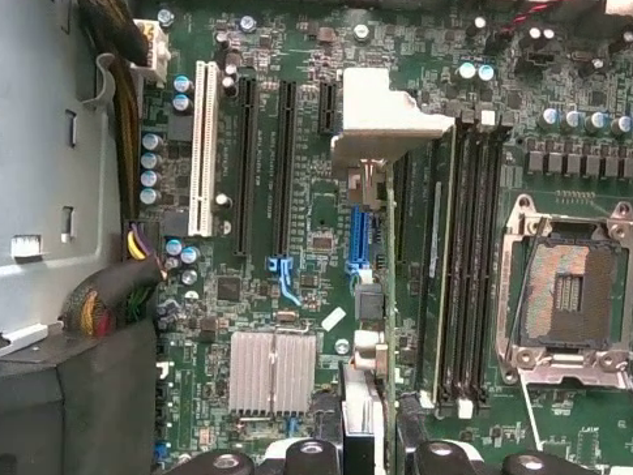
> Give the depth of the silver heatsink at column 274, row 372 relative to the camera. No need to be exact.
It's roughly 26 cm from the lens.
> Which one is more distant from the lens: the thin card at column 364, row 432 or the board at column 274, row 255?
The board sits farther back.
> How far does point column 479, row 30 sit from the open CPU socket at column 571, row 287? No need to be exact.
14 cm
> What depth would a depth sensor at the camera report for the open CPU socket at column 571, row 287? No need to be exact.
Estimated at 27 cm.
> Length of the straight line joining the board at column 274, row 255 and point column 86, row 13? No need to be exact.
About 13 cm, straight-line.
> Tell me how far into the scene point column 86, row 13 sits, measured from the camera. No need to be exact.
About 21 cm.
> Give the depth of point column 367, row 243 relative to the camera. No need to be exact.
27 cm from the camera.
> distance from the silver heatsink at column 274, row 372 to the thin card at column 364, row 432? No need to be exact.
The distance is about 14 cm.
